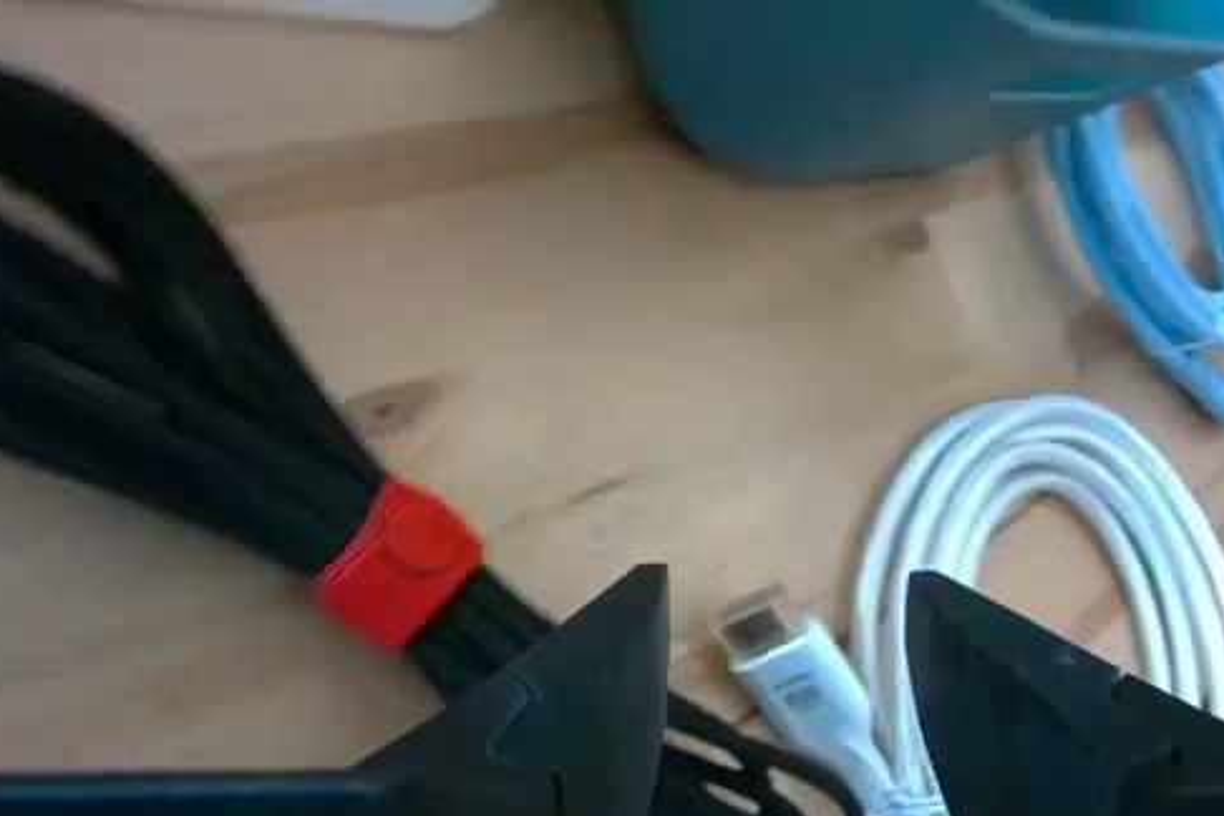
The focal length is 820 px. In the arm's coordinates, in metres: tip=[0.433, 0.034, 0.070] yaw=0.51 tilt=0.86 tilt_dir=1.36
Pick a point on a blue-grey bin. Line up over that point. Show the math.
Blue-grey bin: pixel (822, 89)
Where the gripper would land: (575, 625)
Gap right in the picture ~ 0.018 m
Gap up in the picture ~ 0.095 m
Picture right, in the arm's axes = (cos(yaw), sin(yaw)) = (cos(0.51), sin(0.51)) = (0.873, 0.488)
Picture up, in the arm's axes = (-sin(yaw), cos(yaw)) = (-0.488, 0.873)
Move = gap right * picture right + gap up * picture up = 0.018 * (0.873, 0.488) + 0.095 * (-0.488, 0.873) = (-0.031, 0.092) m
Target = tip + move = (0.433, 0.034) + (-0.031, 0.092) = (0.402, 0.126) m
Distance to move = sqrt((-0.031)**2 + 0.092**2) = 0.097 m
Lined up already (within 0.02 m)? 0.097 >= 0.02, so no
